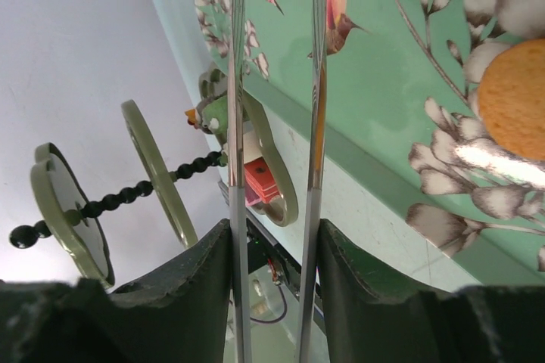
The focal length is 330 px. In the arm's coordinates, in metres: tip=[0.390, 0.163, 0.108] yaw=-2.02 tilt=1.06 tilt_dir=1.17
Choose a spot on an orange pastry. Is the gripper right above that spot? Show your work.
Orange pastry: at (535, 91)
Spot straight below the gripper: (428, 144)
Gap right in the image ≈ 0.030 m
Gap up in the image ≈ 0.057 m
Image right, in the arm's axes = (cos(yaw), sin(yaw)) = (cos(-2.02), sin(-2.02)) = (-0.434, -0.901)
Image up, in the arm's axes = (-sin(yaw), cos(yaw)) = (0.901, -0.434)
Move = gap right × image right + gap up × image up = 0.030 × (-0.434, -0.901) + 0.057 × (0.901, -0.434) = (0.038, -0.052) m
Target = tip + move = (0.390, 0.163) + (0.038, -0.052) = (0.428, 0.111) m
Distance to move = √(0.038² + (-0.052)²) = 0.064 m
Lined up (within 0.02 m)? 0.064 ≥ 0.02, so no
